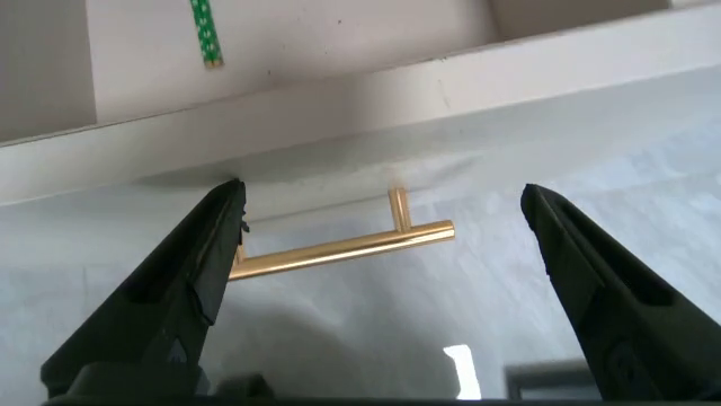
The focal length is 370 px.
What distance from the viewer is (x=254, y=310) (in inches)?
22.00

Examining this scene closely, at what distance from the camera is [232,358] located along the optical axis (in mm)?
556

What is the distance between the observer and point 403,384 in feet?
1.762

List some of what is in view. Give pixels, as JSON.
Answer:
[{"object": "chopsticks", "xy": [204, 28]}]
